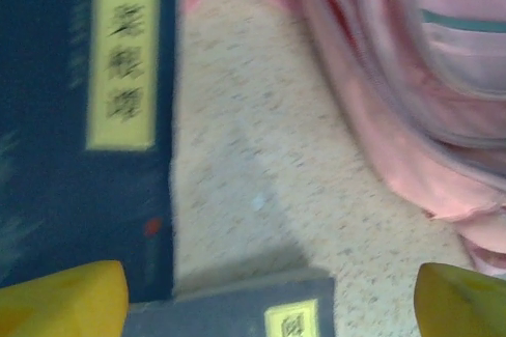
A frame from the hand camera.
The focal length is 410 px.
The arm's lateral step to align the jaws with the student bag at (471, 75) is 131 mm right.
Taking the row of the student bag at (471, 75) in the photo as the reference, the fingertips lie below it.
